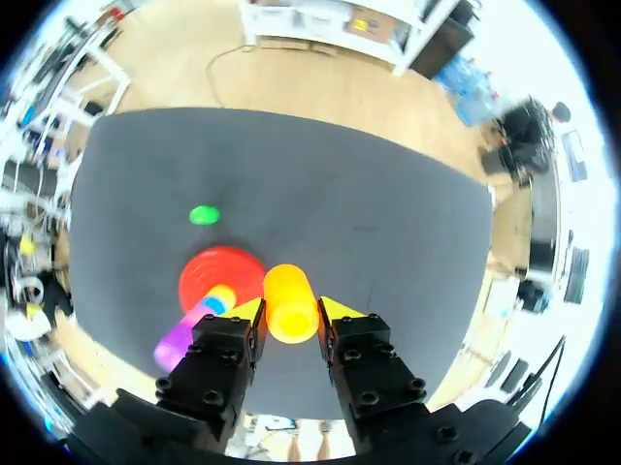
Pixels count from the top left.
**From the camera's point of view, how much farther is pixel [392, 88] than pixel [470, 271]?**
Around 68.8 cm.

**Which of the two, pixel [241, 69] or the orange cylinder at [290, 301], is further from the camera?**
Pixel [241, 69].

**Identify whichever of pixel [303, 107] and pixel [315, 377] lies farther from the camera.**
Pixel [303, 107].

